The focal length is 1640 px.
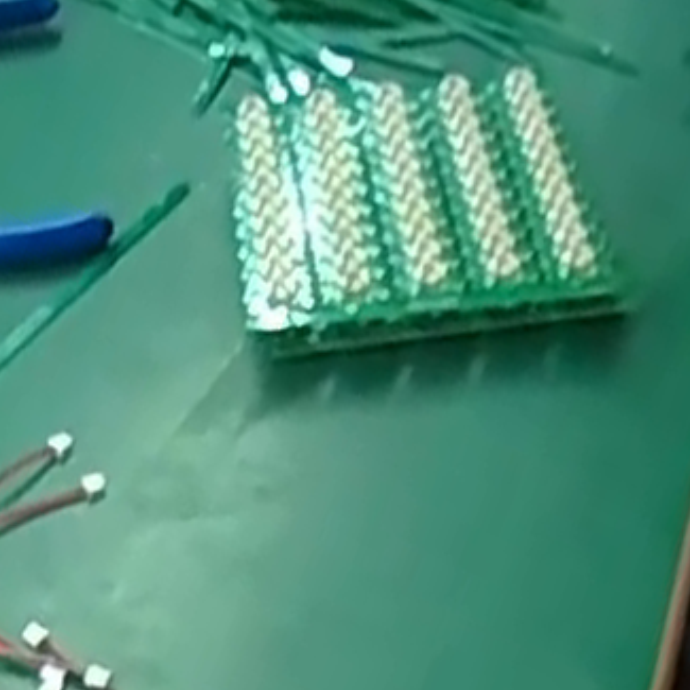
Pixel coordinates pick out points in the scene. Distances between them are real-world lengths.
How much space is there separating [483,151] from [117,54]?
5.07 inches

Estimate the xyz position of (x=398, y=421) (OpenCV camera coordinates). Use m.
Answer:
(0.013, 0.018, 0.391)

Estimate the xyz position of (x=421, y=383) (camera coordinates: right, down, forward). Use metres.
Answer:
(0.018, 0.009, 0.398)

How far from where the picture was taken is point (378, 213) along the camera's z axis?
0.411 m

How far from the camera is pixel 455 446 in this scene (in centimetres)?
38.4

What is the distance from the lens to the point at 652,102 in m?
0.464

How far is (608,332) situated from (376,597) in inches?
3.60

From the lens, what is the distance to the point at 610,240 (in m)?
0.406

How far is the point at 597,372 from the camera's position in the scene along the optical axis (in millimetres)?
393

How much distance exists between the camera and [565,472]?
377 mm

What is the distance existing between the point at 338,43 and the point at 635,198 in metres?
0.109

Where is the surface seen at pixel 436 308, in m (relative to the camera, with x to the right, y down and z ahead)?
(0.022, -0.009, 0.391)

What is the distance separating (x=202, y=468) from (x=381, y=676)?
69mm

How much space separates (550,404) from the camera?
0.391 metres

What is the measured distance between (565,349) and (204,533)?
0.322 ft

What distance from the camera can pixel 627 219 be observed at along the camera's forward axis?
41.6 centimetres

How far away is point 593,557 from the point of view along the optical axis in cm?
36.0

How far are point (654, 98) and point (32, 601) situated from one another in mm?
229
